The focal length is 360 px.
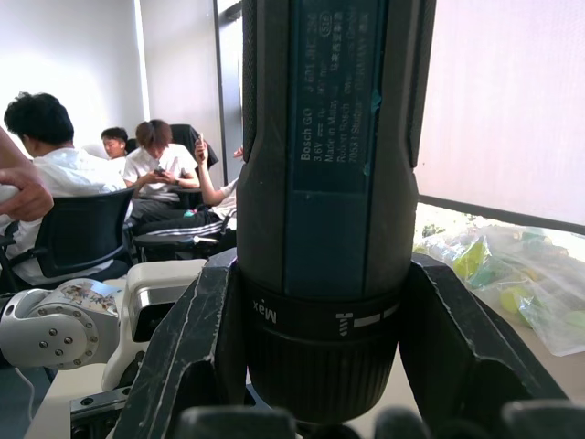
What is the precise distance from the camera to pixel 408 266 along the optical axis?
7.6 cm

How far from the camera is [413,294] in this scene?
0.254ft

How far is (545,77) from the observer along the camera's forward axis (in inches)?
33.88

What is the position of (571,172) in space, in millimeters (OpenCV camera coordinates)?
(623, -102, 809)

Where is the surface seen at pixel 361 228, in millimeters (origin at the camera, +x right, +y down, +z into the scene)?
(12, 2, 66)

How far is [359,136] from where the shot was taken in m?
0.062

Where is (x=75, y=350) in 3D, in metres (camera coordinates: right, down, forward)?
(-0.177, 0.106, 0.283)

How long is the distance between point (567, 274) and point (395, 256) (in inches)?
23.06

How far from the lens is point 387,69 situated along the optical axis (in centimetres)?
6.0

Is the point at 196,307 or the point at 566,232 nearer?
the point at 196,307

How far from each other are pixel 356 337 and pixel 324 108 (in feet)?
0.148

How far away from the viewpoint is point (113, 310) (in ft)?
0.931

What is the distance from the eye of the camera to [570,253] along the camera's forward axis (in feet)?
1.887

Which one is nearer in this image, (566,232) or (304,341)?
(304,341)

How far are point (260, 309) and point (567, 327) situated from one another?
46.8 cm

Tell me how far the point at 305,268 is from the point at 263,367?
2.8 cm

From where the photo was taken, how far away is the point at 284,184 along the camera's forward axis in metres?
0.065

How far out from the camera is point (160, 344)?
0.202 ft

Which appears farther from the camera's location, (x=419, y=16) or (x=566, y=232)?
(x=566, y=232)

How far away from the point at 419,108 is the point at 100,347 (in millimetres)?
312

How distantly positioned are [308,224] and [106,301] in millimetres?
279
